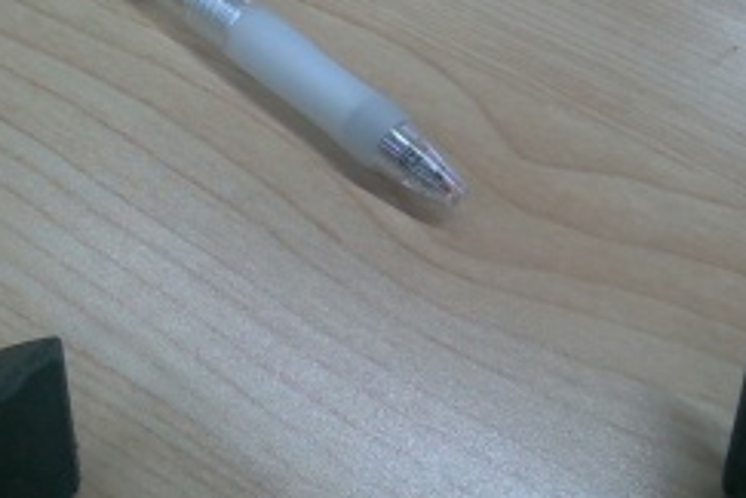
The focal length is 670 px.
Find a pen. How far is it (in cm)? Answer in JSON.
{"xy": [305, 69], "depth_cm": 12.1}
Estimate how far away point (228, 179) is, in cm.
12.2
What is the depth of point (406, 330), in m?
0.11
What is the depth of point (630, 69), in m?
0.13
